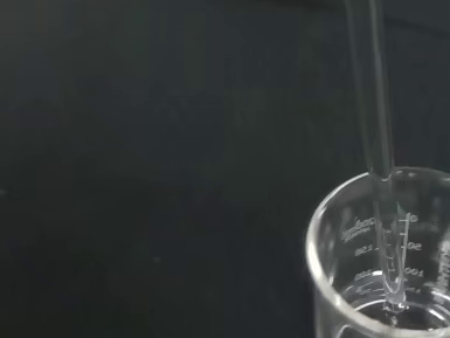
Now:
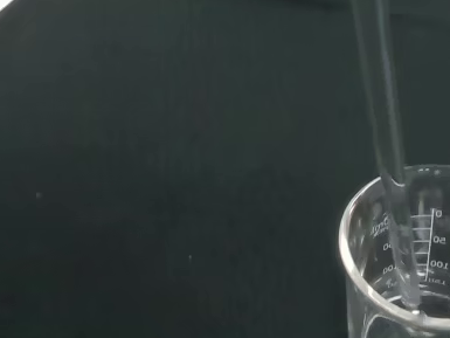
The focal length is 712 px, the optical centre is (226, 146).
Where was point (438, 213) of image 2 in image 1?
[413, 218]
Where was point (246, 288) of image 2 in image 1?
[215, 293]
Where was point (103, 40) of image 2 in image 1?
[79, 34]
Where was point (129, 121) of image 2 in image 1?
[102, 117]
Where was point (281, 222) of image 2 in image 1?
[254, 225]
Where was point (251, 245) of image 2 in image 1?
[223, 248]
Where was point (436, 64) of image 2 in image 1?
[419, 67]
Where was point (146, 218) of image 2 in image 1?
[115, 218]
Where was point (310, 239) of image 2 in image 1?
[283, 243]
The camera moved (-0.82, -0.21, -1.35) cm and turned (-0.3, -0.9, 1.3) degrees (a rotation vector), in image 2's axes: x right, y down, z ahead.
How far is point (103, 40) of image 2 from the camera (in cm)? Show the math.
Match in image 1: (79, 34)
Lens distortion: small
With the camera's turn undone = (79, 34) rotated by (0.3, 0.9, -1.3) degrees = (88, 34)
Shift in x = 88 - 103 = -15 px
Pixels from centre = 88 - 226 = -138 px
Depth = (focal length * move right - pixels from centre * move ahead) / shift = (712 * (-0.82) - (-138) * (-1.35)) / (-15) = (-583.84 - 186.3) / (-15) = -770.14 / (-15) = 51.3 cm
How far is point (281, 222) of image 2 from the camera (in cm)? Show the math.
Match in image 1: (254, 225)
Lens distortion: small
With the camera's turn undone = (254, 225) rotated by (0.3, 0.9, -1.3) degrees = (267, 221)
Shift in x = 267 - 281 = -14 px
Pixels from centre = 267 - 226 = 41 px
Depth = (focal length * move right - pixels from centre * move ahead) / shift = (712 * (-0.82) - 41 * (-1.35)) / (-14) = (-583.84 - (-55.35)) / (-14) = -528.49 / (-14) = 37.7 cm
